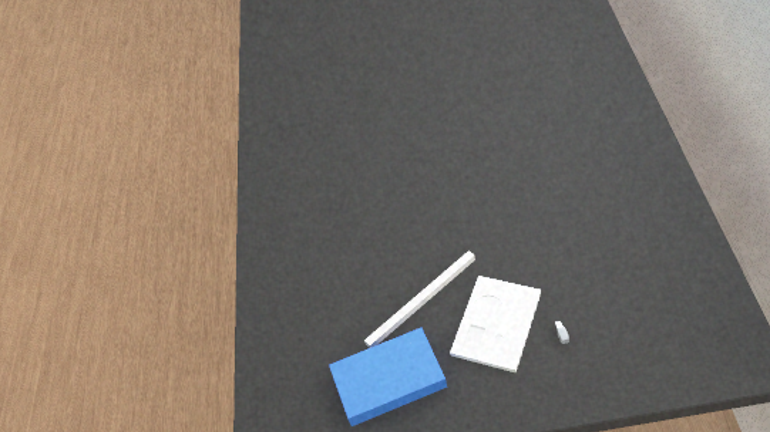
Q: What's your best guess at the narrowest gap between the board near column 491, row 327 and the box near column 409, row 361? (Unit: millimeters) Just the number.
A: 23
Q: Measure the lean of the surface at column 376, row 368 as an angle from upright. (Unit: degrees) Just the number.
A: 90
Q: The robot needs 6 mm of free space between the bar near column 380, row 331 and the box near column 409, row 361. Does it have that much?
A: yes
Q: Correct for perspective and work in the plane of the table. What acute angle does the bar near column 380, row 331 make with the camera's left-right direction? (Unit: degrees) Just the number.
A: 41
